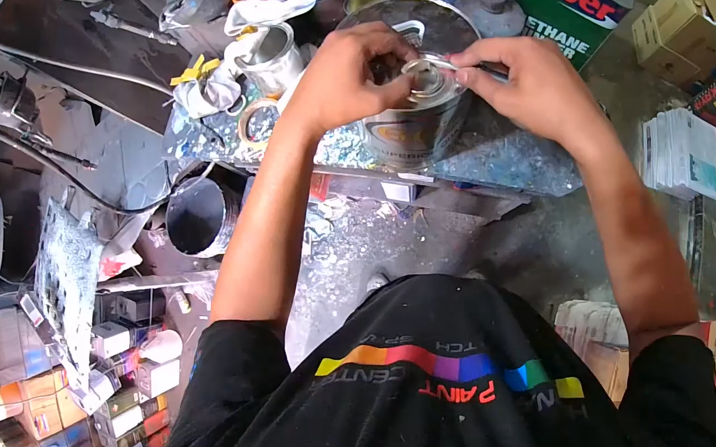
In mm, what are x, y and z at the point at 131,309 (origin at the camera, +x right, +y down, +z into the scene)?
(-1102, 355, 1324)

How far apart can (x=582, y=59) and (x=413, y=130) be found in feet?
0.968

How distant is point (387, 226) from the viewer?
1.420 metres

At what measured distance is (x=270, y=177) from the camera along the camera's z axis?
31.6cm

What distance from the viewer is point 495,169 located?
19.41 inches

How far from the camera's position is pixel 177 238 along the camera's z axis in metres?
1.176

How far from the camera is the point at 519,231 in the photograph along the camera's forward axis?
1335 mm

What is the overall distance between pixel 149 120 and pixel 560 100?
86.9cm

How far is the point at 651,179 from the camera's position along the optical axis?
1.138 metres

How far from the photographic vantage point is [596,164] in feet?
0.684

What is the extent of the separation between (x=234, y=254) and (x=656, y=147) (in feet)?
5.775

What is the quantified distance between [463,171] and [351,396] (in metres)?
0.388

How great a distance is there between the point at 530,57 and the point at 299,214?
10.15 inches

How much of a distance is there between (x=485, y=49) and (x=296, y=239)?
0.258 m

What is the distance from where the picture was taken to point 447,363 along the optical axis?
25.3 cm

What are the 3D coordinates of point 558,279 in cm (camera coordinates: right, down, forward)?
(86.3, 22.6, 127.1)

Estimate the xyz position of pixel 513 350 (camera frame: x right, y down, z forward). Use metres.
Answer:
(0.132, 0.107, 0.252)

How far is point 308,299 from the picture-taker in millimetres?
1452
